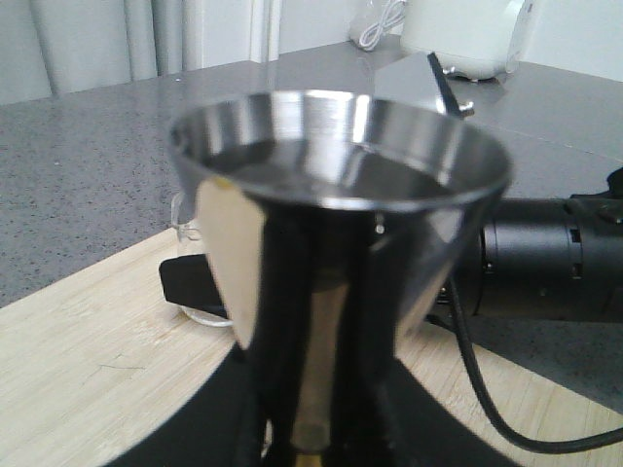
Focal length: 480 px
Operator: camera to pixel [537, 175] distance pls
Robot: ~0.521 meters
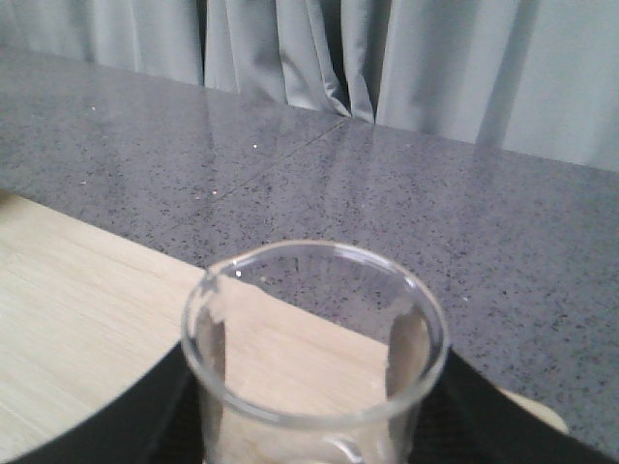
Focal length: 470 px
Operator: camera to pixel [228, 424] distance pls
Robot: ~0.079 meters
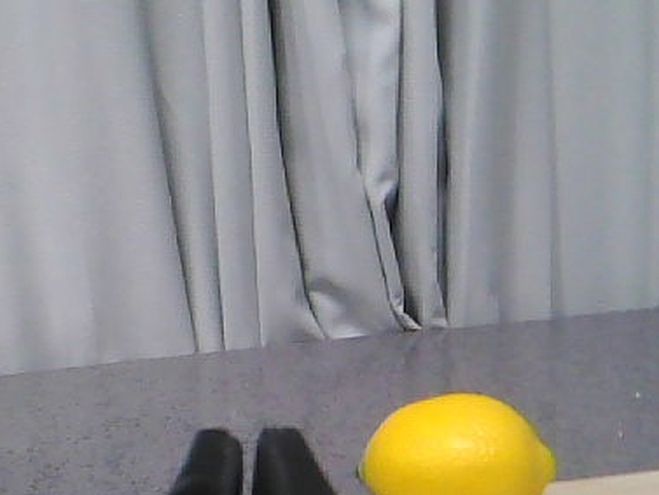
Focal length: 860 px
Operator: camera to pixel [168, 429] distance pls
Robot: ~0.598 meters
